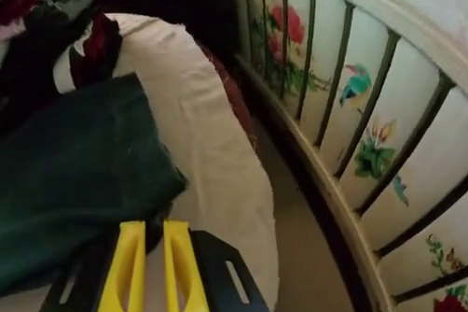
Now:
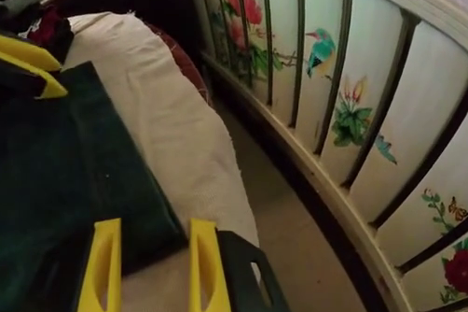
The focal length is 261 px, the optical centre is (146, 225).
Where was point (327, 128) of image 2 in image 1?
[350, 156]
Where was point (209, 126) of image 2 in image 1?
[254, 176]
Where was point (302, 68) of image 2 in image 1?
[335, 96]
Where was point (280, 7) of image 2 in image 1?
[323, 34]
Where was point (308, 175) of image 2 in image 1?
[324, 193]
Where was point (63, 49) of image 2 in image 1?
[113, 58]
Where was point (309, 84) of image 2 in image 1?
[340, 112]
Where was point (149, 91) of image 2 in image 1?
[202, 125]
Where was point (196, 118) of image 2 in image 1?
[244, 166]
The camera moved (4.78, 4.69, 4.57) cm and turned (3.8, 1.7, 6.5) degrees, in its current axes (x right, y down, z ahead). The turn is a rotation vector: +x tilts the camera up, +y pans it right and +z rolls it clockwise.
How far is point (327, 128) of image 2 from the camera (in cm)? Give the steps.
In image 1: (350, 156)
Lens distortion: too large to triangulate
Depth by eye ≈ 60.7 cm
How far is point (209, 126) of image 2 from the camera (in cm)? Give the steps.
In image 1: (254, 176)
Lens distortion: too large to triangulate
Depth by eye ≈ 23.6 cm
